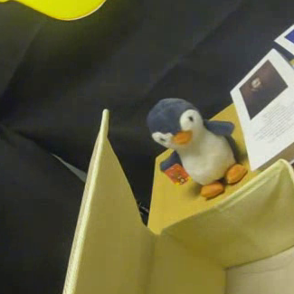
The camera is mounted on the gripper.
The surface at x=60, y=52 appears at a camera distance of 84 cm.
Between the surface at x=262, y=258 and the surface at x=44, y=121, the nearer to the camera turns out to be the surface at x=262, y=258.
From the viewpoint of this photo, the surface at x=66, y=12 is 75 cm away.
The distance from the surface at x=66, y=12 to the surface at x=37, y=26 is 11 cm.
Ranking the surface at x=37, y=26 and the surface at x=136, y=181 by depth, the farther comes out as the surface at x=136, y=181.
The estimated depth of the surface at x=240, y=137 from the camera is 68 cm.
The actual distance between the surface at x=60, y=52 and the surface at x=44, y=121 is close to 33 cm.
